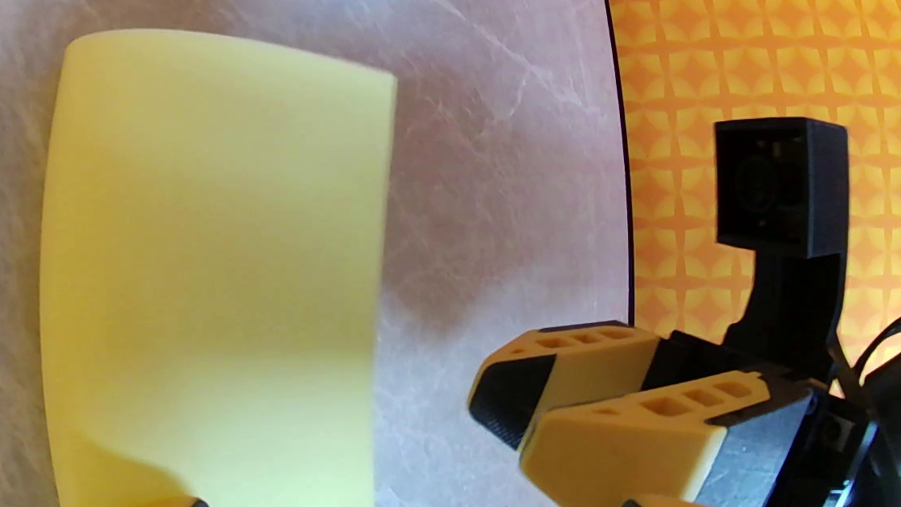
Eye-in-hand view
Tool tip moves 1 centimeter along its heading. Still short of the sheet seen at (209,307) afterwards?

yes

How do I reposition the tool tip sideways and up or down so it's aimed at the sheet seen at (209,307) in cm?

3.0 centimeters left, then 2.9 centimeters up

